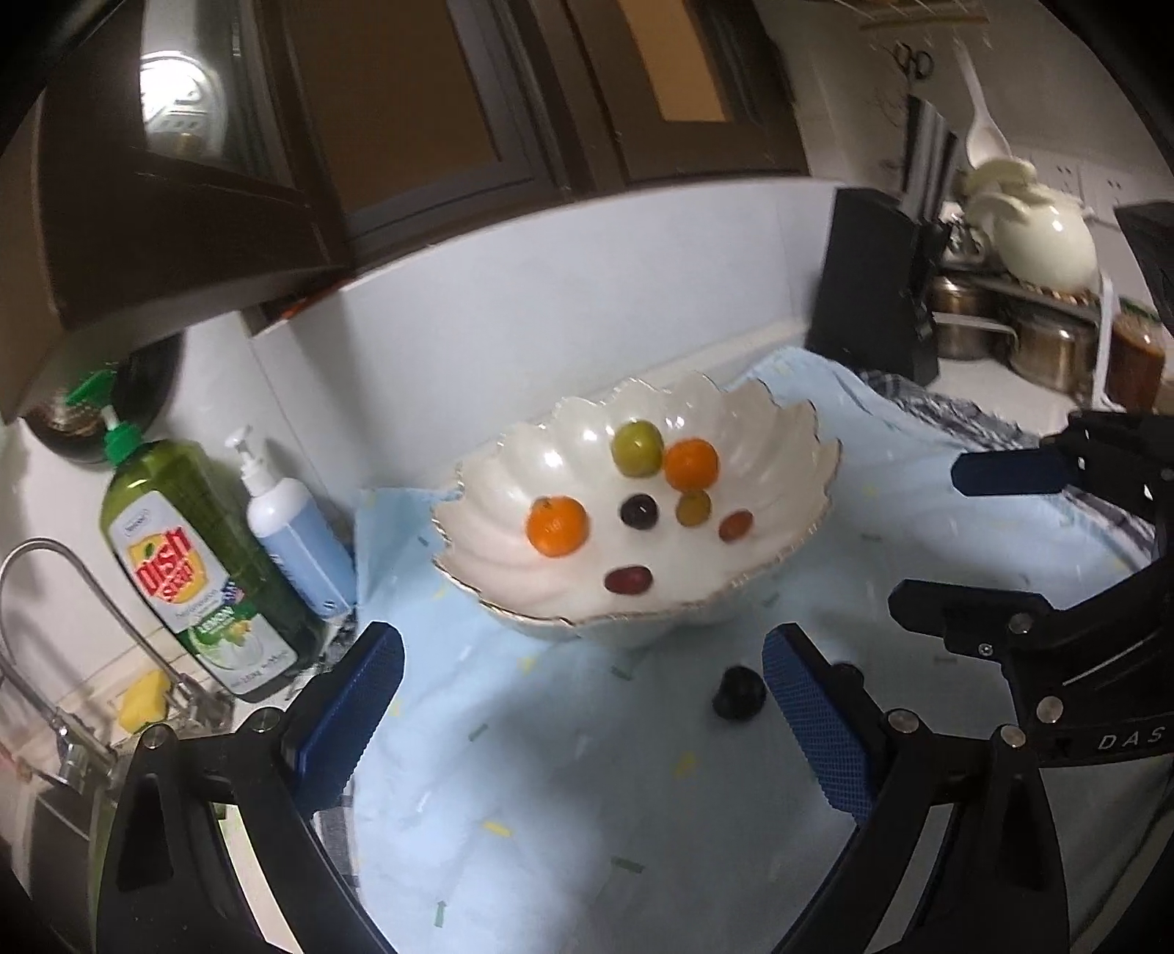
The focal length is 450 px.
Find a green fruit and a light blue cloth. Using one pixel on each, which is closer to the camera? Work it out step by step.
Green fruit: at (637, 445), depth ≈ 37.6 cm
Light blue cloth: at (544, 800), depth ≈ 19.1 cm
Compare the depths: 19.1 < 37.6
Closer: light blue cloth
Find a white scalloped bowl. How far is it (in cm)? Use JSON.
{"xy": [776, 475], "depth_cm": 31.7}
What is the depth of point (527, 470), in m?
0.402
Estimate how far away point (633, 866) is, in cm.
15.3
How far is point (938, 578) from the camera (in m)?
0.218
